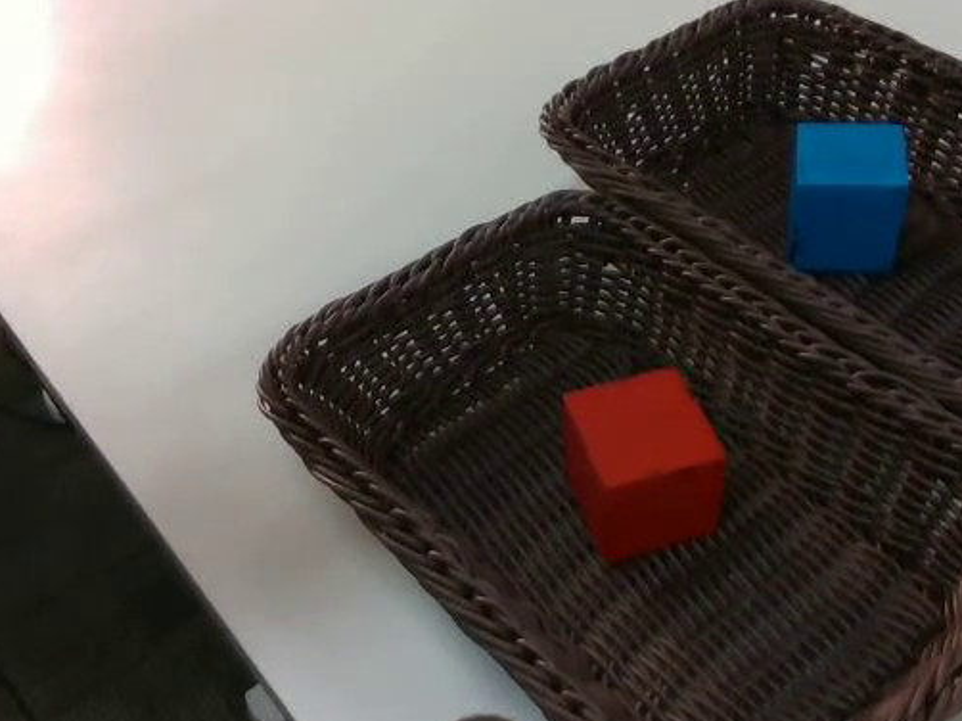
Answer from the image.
If the gripper ignored the item closer to the image's bottom edge, which of the blue cube seen at (849, 196) or the red cube seen at (644, 463) would it pick?
A) the blue cube
B) the red cube
Answer: A) the blue cube
If a spotlight sweeping sideways lit the red cube seen at (644, 463) first and then the blue cube seen at (849, 196), which way was it moving, left or right?
A) right
B) left
Answer: A) right
If this photo were rotated 90 degrees clockwise, would the red cube seen at (644, 463) be below or above the blue cube seen at (849, 196)?
A) below
B) above
Answer: B) above
